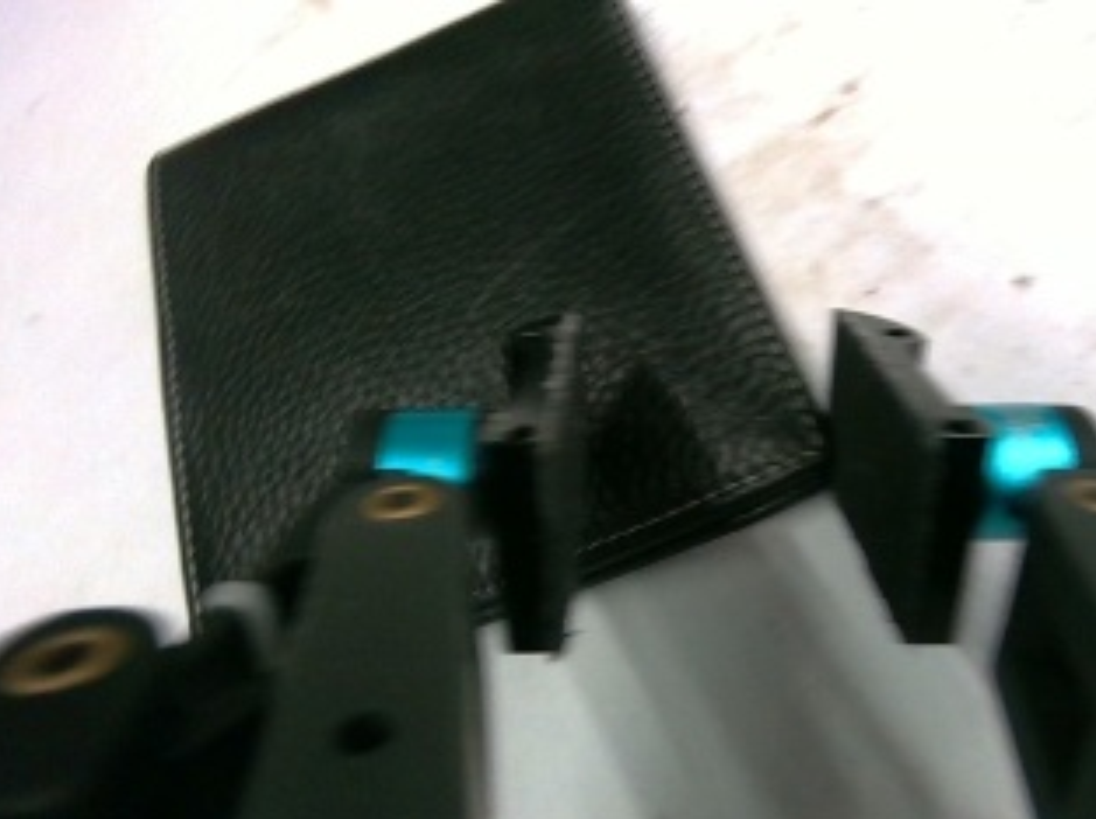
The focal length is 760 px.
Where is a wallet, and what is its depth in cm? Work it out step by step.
Position in the image: (460, 197)
Edge pixels: (173, 450), (723, 221)
Size in pixels = sqrt((723 - 173)^2 + (450 - 221)^2) = 596 px
Actual size ≈ 9.9 cm
Depth = focal length * actual size / size in pixels = 760 * 9.9 / 596 = 12.6 cm
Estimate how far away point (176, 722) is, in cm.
5.2
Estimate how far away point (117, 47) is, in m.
0.204
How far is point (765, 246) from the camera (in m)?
0.124
